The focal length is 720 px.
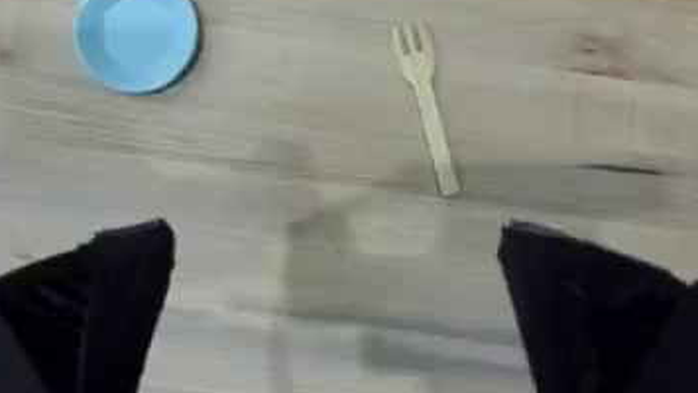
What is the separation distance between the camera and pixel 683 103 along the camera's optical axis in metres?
0.473

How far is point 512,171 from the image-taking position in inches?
18.51

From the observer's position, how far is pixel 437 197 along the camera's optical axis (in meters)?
0.469

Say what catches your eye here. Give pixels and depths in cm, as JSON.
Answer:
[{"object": "fork", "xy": [427, 101], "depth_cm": 46.5}]

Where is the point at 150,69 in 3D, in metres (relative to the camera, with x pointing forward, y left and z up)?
(0.458, 0.128, 0.082)

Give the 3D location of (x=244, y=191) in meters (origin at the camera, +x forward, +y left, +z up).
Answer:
(0.466, 0.068, 0.003)

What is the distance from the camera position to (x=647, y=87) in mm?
473

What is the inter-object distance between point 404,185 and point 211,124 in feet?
0.431

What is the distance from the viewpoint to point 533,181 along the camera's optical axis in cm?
47.0

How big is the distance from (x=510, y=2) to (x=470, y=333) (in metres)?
0.217

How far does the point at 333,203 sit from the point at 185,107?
0.376ft

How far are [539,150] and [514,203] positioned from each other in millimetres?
38

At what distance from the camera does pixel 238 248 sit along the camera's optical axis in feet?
1.527

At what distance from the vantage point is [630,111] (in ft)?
1.549

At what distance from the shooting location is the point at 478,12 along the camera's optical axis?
1.543 ft
